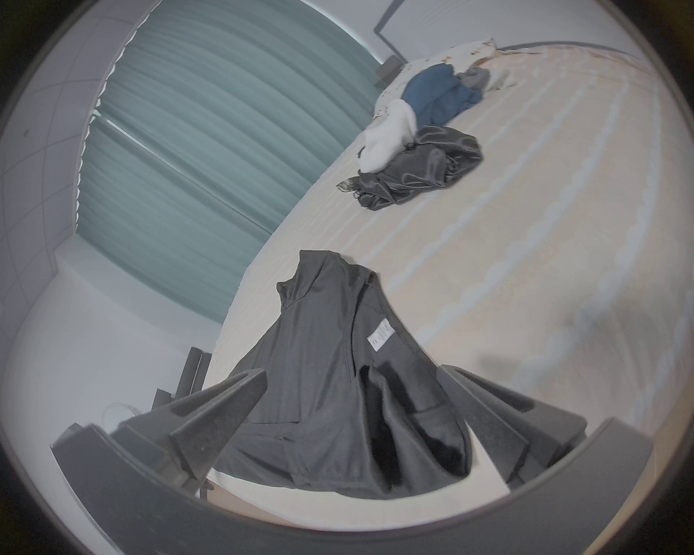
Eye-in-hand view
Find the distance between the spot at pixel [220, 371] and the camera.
~63.2 cm

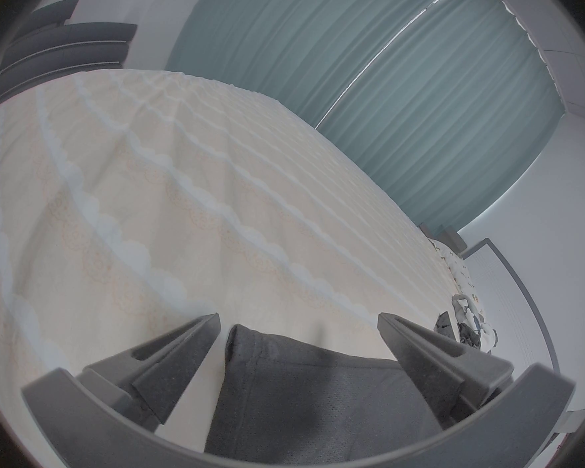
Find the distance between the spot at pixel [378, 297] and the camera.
~21.5 cm

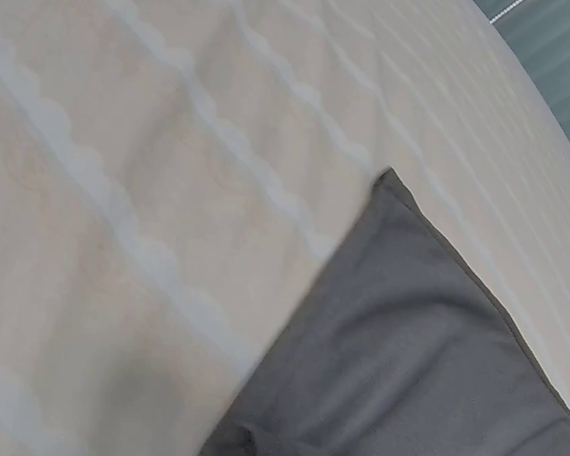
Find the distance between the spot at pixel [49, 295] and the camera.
~11.8 cm

